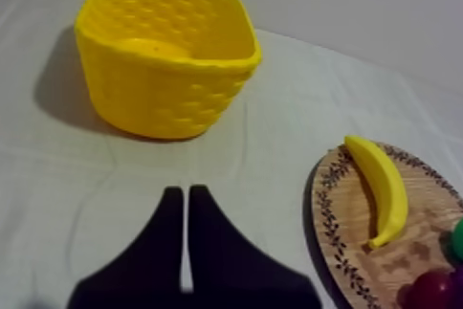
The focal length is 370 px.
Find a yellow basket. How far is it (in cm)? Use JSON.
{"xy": [204, 50], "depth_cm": 52.2}
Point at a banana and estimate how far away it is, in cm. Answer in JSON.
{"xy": [376, 165], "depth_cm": 41.1}
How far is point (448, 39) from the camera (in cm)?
69.9
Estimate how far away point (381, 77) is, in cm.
71.1
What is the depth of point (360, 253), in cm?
34.5
